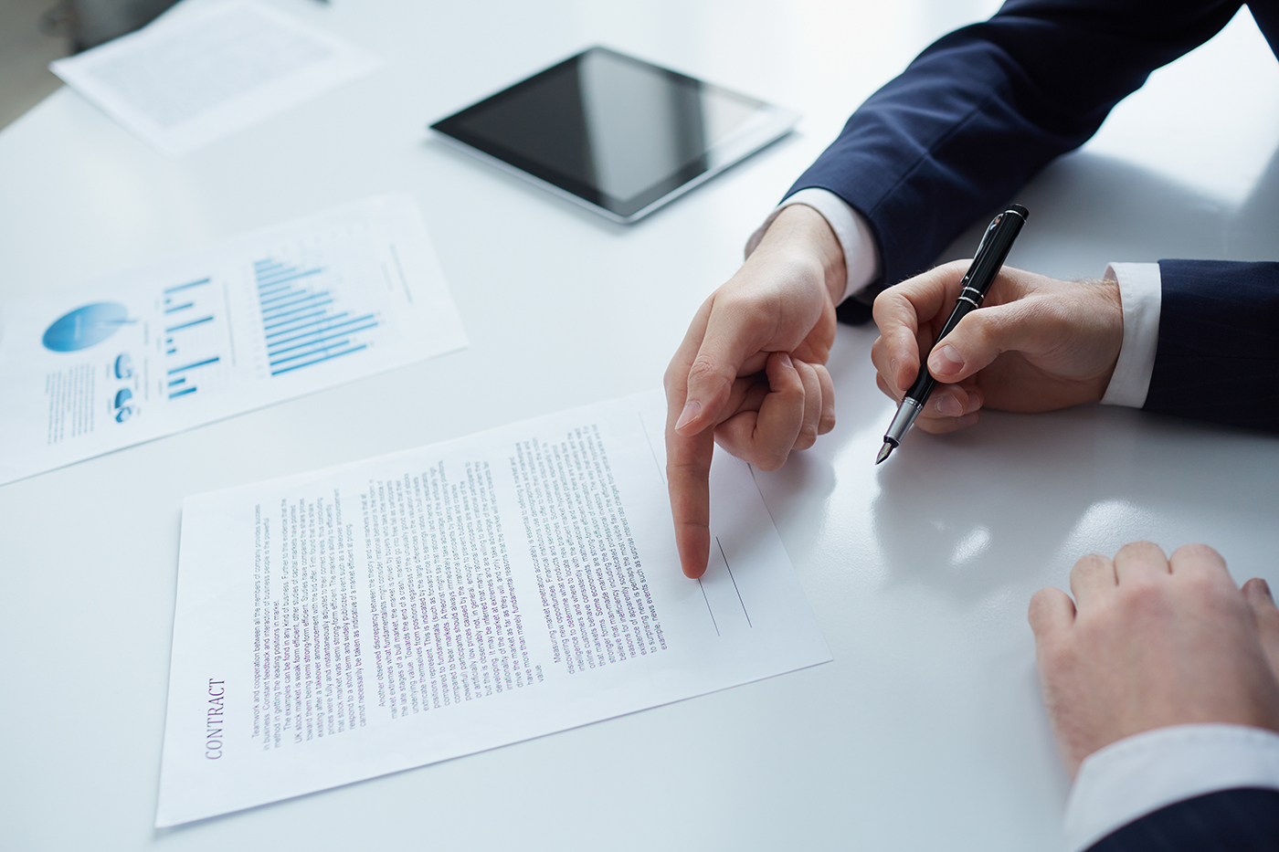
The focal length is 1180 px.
Which is the bigger of the two objects in reality, the black pen at pixel (x=965, y=305) or the black tablet?
the black tablet

Is it the black tablet or the black pen at pixel (x=965, y=305) that's farther from the camera?
the black tablet

